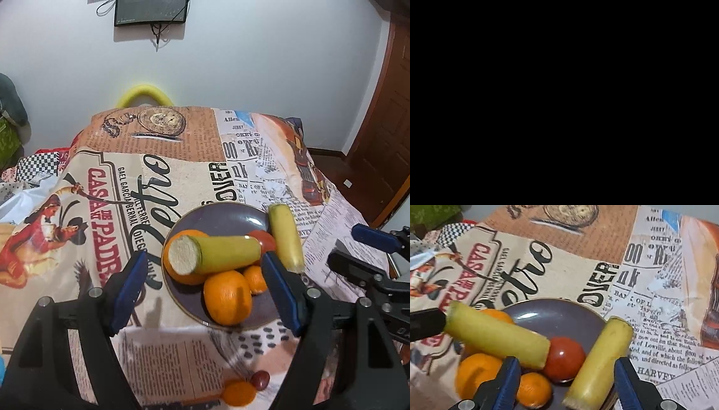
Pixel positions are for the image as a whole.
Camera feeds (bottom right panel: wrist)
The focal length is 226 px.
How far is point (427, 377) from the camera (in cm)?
24.8
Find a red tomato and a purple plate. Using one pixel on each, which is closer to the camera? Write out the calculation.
Red tomato: at (565, 362), depth ≈ 22.0 cm
Purple plate: at (568, 318), depth ≈ 29.5 cm
Depths: 22.0 < 29.5
Closer to the camera: red tomato
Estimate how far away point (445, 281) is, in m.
0.372
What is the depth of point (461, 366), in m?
0.199
